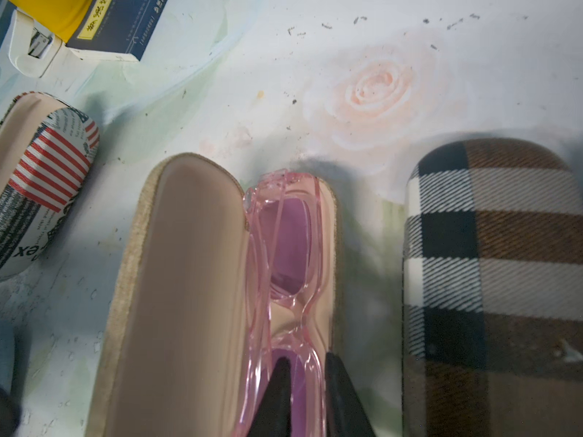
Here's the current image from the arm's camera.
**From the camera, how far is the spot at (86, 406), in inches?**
7.6in from the camera.

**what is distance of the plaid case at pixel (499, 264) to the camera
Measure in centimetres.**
Roughly 8.1cm from the viewpoint.

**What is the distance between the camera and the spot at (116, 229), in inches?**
Approximately 9.0in.

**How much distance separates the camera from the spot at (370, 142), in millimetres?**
The camera is 154mm from the spot at (370, 142).

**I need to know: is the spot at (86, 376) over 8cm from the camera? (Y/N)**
Y

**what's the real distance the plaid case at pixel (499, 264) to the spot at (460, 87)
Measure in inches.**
I'd say 4.2in.

